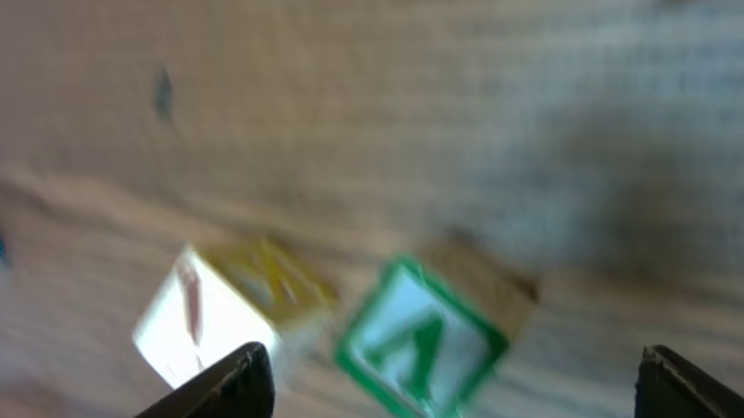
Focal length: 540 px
Left or right: which way must the jaws travel to line up with the block at x=240, y=295? -> left
How much reach is still needed along the approach axis to get level with the block at x=240, y=295 (cm)? -> 2.8
